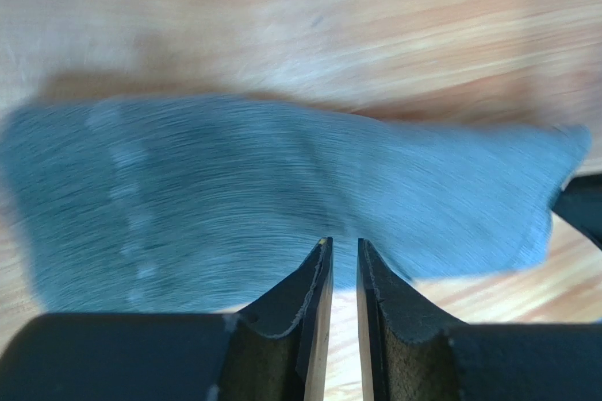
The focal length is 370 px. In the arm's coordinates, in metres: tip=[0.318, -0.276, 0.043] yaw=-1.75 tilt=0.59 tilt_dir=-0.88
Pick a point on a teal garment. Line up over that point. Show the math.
Teal garment: pixel (179, 195)
Going straight down, the gripper lands at: (318, 214)
Error right in the image: about -0.058 m
Error up in the image: about 0.018 m
Image right, in the arm's axes = (cos(yaw), sin(yaw)) = (cos(-1.75), sin(-1.75)) = (-0.178, -0.984)
Image up, in the arm's axes = (-sin(yaw), cos(yaw)) = (0.984, -0.178)
Move = error right * image right + error up * image up = -0.058 * (-0.178, -0.984) + 0.018 * (0.984, -0.178) = (0.028, 0.054) m
Goal = tip + move = (0.318, -0.276) + (0.028, 0.054) = (0.346, -0.222) m
Distance to move = sqrt(0.028^2 + 0.054^2) = 0.061 m
Lined up to begin with (within 0.02 m)? 0.061 >= 0.02, so no
